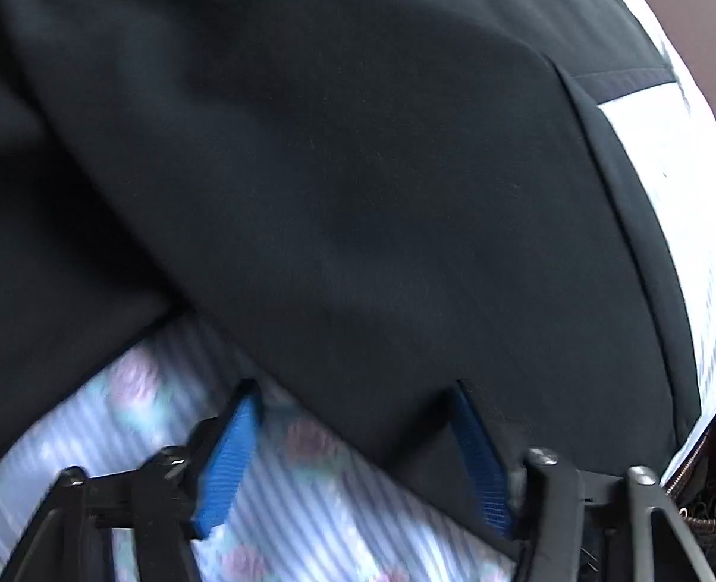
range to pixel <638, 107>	16.9 cm
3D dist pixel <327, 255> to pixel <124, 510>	8.4 cm
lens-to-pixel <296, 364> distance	9.5 cm
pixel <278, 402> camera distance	10.7 cm
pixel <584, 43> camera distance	16.2 cm
